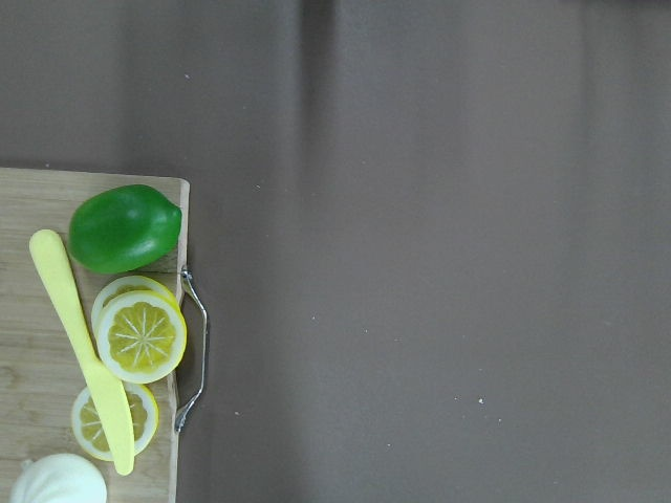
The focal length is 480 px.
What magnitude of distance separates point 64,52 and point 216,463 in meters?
0.311

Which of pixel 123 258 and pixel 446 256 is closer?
pixel 123 258

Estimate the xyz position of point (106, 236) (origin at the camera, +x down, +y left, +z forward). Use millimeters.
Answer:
(-8, 135, 284)

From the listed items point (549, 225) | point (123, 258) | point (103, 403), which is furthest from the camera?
point (549, 225)

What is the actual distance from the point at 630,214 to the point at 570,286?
67mm

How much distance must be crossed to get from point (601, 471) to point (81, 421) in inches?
14.60

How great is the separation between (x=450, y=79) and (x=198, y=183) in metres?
0.193

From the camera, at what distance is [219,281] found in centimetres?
34.6

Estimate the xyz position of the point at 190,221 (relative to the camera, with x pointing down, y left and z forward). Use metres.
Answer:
(-0.020, 0.104, 0.344)

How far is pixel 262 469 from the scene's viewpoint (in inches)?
13.82

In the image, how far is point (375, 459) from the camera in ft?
1.154

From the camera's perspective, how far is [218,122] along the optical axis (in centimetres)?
34.2

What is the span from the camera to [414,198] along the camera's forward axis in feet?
1.133

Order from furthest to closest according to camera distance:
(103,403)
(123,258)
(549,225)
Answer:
(549,225) → (103,403) → (123,258)

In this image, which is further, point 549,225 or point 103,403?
point 549,225

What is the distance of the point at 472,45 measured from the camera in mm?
342

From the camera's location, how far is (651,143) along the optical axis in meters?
0.346

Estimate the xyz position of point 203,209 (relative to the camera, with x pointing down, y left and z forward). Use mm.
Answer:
(-29, 94, 344)

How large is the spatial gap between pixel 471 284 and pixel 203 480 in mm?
240

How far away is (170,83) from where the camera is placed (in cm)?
34.1

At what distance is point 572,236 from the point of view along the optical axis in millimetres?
348

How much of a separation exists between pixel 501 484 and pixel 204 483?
0.216 metres
